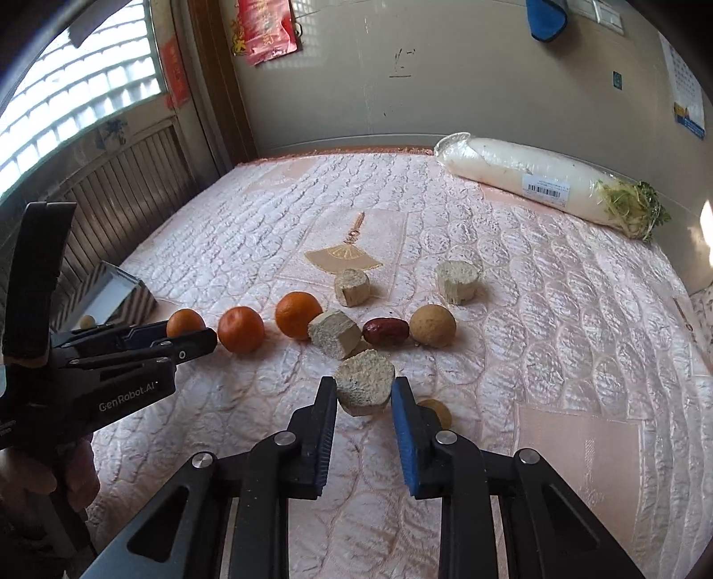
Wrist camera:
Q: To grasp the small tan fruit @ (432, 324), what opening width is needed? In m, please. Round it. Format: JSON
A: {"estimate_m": 0.03}
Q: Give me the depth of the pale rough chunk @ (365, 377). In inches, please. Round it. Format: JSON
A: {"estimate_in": 5}
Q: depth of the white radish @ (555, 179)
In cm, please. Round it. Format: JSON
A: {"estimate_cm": 23}
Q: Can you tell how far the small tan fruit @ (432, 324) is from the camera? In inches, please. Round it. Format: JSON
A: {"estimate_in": 6}
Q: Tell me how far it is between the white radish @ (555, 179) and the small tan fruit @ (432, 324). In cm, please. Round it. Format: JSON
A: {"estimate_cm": 26}
